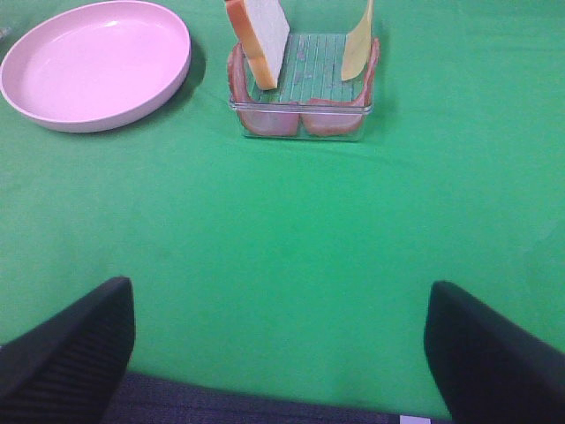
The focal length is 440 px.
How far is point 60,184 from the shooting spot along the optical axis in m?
0.425

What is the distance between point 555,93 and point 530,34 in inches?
3.82

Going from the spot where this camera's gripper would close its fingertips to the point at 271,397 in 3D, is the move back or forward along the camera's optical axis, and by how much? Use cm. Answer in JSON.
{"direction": "forward", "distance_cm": 18.4}

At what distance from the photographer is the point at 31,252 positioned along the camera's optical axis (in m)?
0.384

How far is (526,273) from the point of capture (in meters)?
0.341

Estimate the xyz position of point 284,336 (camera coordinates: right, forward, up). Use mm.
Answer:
(1, 327, -104)

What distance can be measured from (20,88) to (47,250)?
0.688 ft

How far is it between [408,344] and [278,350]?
93mm

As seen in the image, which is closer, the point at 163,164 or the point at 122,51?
the point at 163,164

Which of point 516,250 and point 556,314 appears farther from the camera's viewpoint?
point 516,250

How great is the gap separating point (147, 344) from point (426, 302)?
21.1 centimetres

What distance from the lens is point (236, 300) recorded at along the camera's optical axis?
13.59 inches

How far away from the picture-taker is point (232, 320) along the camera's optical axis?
13.26 inches

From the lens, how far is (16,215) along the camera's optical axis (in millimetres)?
407

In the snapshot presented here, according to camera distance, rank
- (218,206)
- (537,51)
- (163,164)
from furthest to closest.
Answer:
(537,51)
(163,164)
(218,206)

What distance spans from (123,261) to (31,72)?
0.925ft

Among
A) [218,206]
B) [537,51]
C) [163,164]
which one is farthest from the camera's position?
[537,51]

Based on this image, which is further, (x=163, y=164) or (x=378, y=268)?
(x=163, y=164)

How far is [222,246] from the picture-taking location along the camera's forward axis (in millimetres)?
373

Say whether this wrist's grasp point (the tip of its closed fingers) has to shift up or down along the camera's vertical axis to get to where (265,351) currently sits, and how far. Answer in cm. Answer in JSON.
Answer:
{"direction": "down", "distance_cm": 8.1}

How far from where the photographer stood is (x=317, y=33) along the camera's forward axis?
530 millimetres

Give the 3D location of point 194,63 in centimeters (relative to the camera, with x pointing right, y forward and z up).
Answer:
(-10.2, 51.5, 15.5)

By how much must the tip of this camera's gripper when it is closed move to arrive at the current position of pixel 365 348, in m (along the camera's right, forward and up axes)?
(0.059, 0.198, -0.078)

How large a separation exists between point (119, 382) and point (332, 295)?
0.246m

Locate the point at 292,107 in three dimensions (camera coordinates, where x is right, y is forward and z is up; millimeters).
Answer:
(9, 397, 80)

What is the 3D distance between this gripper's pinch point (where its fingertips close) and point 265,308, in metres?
0.227

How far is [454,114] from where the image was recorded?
17.33 inches
